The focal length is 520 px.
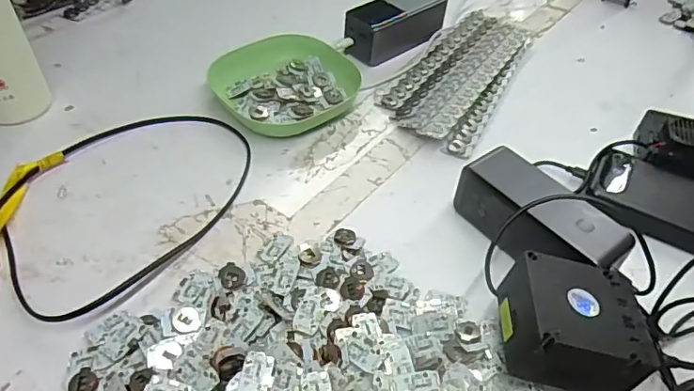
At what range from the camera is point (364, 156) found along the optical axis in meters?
0.501

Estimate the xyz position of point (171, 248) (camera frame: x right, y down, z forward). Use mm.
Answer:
(-140, 42, 415)

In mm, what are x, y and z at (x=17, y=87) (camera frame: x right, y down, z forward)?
(-308, -101, 488)

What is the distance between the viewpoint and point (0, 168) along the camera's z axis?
18.20 inches

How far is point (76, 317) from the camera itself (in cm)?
36.4

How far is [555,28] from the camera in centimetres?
69.5

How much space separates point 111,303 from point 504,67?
0.471 metres

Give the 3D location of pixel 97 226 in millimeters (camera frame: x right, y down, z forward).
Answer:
(-203, 25, 425)

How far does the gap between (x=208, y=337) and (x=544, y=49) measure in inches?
21.15

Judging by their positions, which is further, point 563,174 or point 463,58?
point 463,58

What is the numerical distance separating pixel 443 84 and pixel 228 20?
29.3cm

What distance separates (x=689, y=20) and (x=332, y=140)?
1.819ft

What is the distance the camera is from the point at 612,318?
32.1 centimetres

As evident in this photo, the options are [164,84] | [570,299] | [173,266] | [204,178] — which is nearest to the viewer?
[570,299]

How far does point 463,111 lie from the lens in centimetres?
53.6

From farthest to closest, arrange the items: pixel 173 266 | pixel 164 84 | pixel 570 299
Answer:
pixel 164 84
pixel 173 266
pixel 570 299

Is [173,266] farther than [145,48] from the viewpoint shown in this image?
No

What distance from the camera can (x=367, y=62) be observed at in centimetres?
60.7

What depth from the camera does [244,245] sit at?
16.52 inches

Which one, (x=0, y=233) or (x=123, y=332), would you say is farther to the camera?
(x=0, y=233)

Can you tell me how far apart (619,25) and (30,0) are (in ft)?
2.486

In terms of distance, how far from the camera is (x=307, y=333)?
35.0cm

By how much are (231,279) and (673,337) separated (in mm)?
326
